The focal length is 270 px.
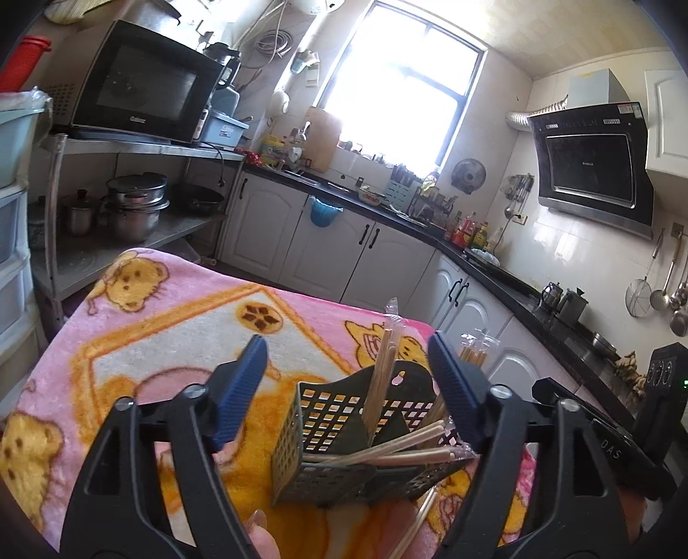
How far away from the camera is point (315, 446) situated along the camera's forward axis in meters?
0.235

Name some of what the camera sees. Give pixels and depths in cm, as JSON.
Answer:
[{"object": "grey-green perforated utensil holder", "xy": [339, 425], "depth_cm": 23.3}, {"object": "pink cartoon blanket", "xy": [171, 326], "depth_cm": 33.5}]

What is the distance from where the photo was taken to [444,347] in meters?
0.100

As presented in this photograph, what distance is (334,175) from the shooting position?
1.939m

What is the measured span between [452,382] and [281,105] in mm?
1935

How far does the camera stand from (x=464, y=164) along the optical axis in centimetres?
185.0

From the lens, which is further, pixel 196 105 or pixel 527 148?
pixel 527 148

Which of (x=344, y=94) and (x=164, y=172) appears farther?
(x=344, y=94)

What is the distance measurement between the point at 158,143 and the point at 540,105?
2668 millimetres

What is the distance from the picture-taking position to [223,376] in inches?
3.12

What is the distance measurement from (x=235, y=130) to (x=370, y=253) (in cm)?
103.5

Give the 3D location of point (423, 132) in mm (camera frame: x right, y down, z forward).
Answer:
(664, -1180, 1906)

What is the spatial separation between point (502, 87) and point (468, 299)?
2097 mm

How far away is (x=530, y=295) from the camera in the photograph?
1.143 metres

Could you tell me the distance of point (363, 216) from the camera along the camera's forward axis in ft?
4.848

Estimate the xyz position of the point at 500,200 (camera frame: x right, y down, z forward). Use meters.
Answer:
(1.289, -0.610, 1.845)

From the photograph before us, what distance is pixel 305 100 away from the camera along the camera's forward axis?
170.3cm

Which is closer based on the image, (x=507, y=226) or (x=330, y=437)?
(x=330, y=437)
